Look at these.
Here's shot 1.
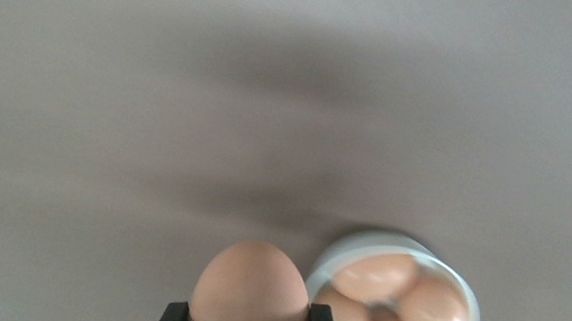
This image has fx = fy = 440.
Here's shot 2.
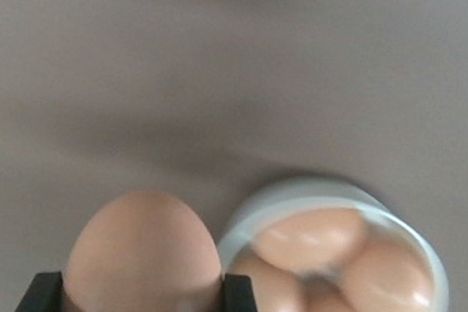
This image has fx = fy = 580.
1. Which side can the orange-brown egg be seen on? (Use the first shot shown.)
Right
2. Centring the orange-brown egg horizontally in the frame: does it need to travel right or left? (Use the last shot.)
Left
